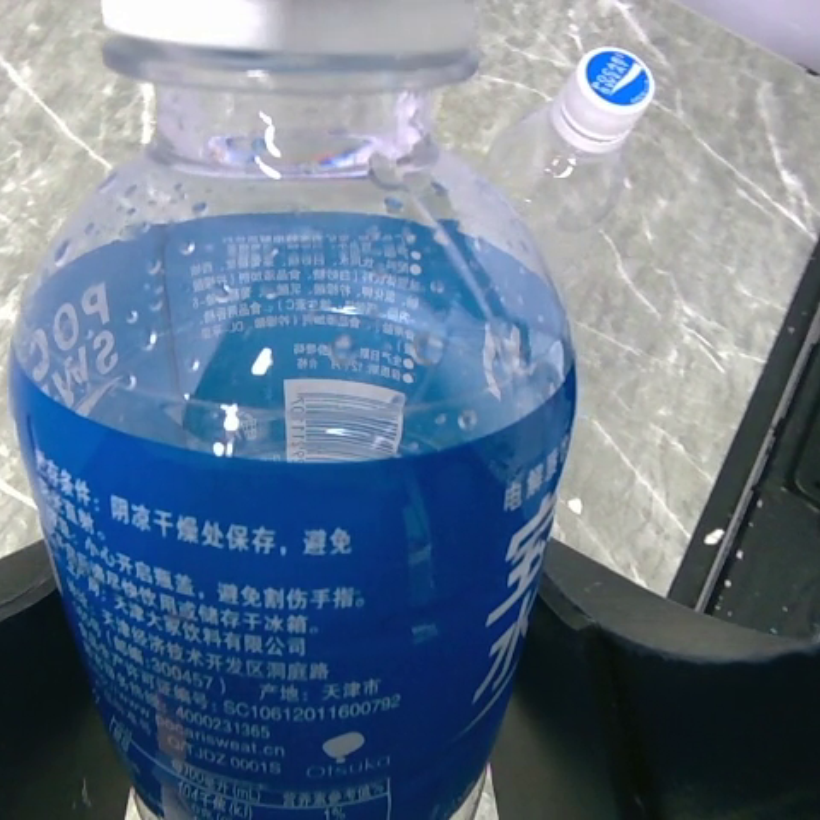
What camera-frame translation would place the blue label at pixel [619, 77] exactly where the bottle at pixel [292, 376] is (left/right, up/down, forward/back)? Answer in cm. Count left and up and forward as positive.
[+10.4, -11.9, -18.5]
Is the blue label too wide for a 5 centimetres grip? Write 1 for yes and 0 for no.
0
